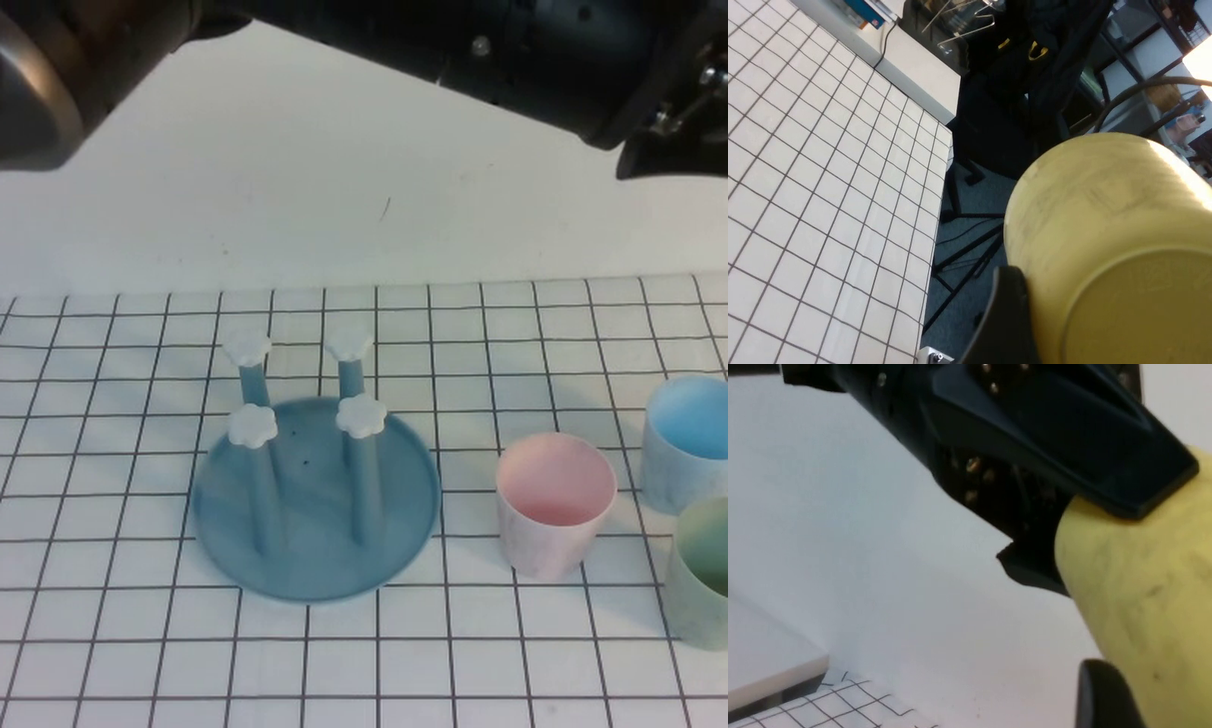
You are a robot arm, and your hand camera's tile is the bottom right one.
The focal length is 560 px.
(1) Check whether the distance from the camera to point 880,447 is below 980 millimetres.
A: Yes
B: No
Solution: A
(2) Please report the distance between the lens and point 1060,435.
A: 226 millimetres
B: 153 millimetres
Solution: B
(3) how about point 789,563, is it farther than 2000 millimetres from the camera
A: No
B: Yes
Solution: A
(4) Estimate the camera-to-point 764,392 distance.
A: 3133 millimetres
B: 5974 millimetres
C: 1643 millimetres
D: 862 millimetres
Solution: D
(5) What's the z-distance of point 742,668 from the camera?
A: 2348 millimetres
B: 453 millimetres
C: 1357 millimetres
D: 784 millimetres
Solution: D
